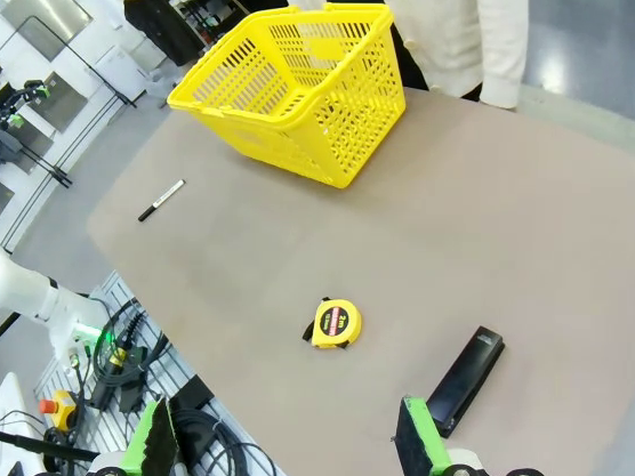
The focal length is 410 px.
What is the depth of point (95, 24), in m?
3.470
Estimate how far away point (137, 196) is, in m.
0.954
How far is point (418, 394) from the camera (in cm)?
42.9
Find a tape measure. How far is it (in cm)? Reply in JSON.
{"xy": [337, 325], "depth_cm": 49.7}
